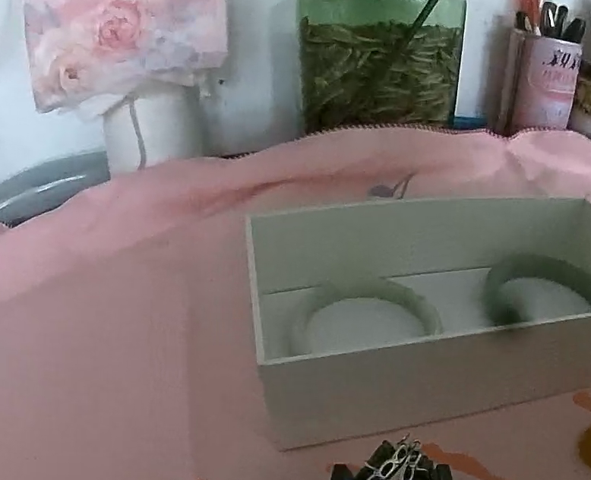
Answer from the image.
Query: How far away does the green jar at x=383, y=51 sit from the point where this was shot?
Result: 29.8 cm.
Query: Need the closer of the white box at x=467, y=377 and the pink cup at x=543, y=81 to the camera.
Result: The white box.
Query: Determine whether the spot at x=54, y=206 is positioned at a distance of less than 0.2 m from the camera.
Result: No.
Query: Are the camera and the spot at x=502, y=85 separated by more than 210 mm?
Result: Yes.
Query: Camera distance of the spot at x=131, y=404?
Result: 18.3 cm.
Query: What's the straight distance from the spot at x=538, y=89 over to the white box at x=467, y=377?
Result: 30.8 cm.
